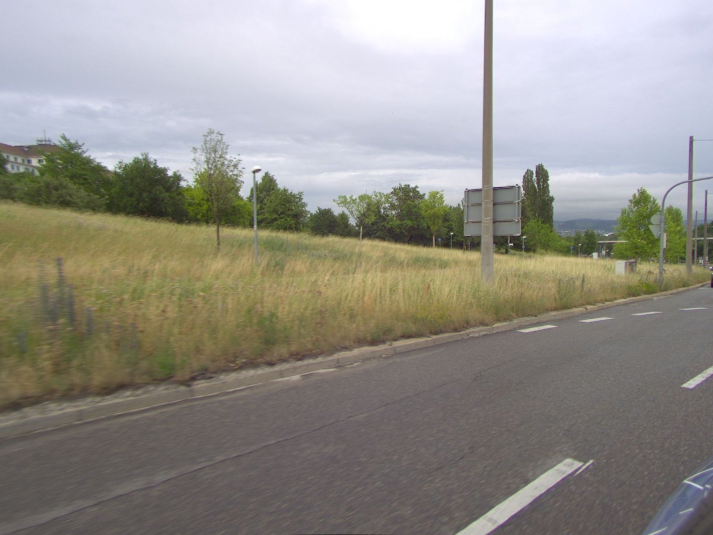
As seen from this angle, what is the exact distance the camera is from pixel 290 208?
50706mm

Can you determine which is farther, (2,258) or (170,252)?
(170,252)

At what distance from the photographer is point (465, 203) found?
15.2m

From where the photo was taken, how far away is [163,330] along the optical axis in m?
6.19

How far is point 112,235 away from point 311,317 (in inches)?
653

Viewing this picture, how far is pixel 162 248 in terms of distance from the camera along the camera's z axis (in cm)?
1796

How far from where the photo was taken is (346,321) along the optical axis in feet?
24.7

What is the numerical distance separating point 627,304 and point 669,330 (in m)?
6.59

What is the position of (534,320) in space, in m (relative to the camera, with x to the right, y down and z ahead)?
(4.39, 1.26, 11.09)

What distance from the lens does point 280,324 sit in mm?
6887

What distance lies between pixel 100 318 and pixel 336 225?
240 feet

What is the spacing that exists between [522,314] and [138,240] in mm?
15589

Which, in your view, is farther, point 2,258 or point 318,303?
point 2,258

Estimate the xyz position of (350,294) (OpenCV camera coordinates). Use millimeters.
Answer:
(-125, 531, 9284)

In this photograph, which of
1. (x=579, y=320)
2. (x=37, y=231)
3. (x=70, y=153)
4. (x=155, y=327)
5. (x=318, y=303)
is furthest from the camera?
(x=70, y=153)

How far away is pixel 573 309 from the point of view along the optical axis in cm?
1303

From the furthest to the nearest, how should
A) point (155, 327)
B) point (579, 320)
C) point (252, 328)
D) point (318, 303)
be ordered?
1. point (579, 320)
2. point (318, 303)
3. point (252, 328)
4. point (155, 327)

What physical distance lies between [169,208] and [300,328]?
50.1 m

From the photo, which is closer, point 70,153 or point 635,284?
point 635,284

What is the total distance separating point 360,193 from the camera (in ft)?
98.6

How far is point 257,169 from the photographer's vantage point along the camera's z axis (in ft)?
54.6

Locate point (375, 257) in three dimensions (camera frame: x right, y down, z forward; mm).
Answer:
(1076, -545, 25336)

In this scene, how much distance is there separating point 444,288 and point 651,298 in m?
13.2
